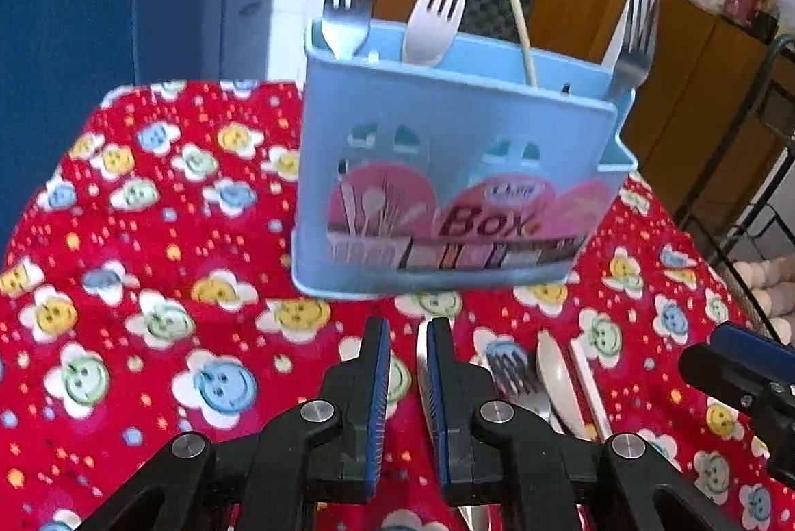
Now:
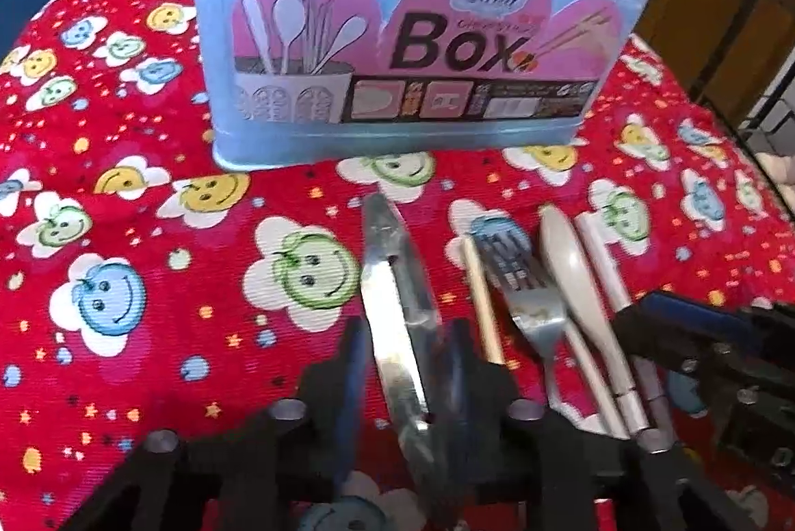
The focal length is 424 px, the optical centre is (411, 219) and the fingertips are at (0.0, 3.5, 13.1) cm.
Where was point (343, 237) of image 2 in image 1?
[400, 354]
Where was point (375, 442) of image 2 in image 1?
[419, 491]
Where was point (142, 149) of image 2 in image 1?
[230, 265]
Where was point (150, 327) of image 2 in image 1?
[261, 411]
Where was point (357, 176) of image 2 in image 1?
[409, 310]
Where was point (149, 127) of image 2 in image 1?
[233, 246]
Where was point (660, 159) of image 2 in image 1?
[636, 289]
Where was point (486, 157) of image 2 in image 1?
[500, 296]
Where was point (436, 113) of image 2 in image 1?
[467, 264]
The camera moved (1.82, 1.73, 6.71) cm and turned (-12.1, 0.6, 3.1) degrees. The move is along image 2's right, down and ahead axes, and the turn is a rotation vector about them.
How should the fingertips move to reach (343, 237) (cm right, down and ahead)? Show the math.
In image 1: (400, 354)
Lens distortion: small
Corrected for the turn = (400, 354) rotated by (12.1, -0.6, -3.1) degrees = (401, 261)
Shift in x = 401 - 343 = 58 px
Pixels from centre = 401 - 411 = -10 px
Depth = (focal length * move right - pixels from centre * move ahead) / shift = (424 * 1.82 - (-10) * 6.71) / 58 = (771.68 - (-67.1)) / 58 = 838.78 / 58 = 14.5 cm
Right of the camera = (x - centre x) * depth / focal length = (343 - 411) * 14.5 / 424 = -2.3 cm
Down from the camera = (y - centre y) * depth / focal length = (237 - 219) * 14.5 / 424 = 0.6 cm
Offset = (right, down, depth) - fingertips = (-2.3, 0.6, 14.5) - (0.0, 3.5, 13.1) = (-2.3, -2.9, 1.4) cm
Would the fingertips close on that exact spot? no
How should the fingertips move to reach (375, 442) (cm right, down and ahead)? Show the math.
In image 1: (419, 491)
Lens distortion: too large to triangulate
Estimated depth ≈ 11.4 cm
Right of the camera ≈ -1.1 cm
Down from the camera ≈ 6.6 cm
Offset = (right, down, depth) - fingertips = (-1.1, 6.6, 11.4) - (0.0, 3.5, 13.1) = (-1.1, 3.1, -1.7) cm
Would the fingertips close on that exact spot? no
